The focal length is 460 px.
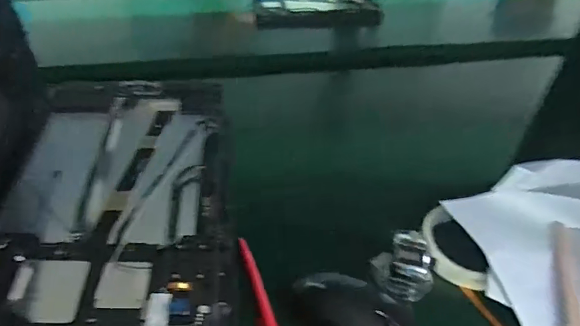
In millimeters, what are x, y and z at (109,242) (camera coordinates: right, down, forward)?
(-115, 51, 283)

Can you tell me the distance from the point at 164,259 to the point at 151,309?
0.035 metres

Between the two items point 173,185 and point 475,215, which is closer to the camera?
point 173,185

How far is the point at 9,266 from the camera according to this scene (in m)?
0.260

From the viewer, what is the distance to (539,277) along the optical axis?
0.478 metres

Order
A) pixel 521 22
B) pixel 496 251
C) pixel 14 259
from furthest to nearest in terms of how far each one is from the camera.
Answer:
1. pixel 521 22
2. pixel 496 251
3. pixel 14 259

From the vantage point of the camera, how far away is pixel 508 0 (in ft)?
5.355

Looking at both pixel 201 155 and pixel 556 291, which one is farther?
pixel 556 291

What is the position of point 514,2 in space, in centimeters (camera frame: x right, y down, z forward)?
(72.7, -53.1, 162.6)

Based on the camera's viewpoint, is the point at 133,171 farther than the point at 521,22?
No

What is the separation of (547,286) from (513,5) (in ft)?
4.608

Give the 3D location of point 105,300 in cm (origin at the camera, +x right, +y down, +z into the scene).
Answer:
(-10.5, 7.8, 25.3)

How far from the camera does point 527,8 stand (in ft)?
5.239

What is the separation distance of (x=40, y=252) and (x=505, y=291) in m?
0.398

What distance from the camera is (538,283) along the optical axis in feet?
1.557

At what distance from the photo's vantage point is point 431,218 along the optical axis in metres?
0.509

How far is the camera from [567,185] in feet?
1.682

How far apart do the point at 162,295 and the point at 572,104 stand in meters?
0.475

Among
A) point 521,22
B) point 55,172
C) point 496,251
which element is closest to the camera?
point 55,172

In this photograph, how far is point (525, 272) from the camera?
0.474 meters

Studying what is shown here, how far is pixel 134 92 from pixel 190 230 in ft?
0.554

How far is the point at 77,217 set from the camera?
289 millimetres

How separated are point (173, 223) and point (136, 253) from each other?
3.2cm
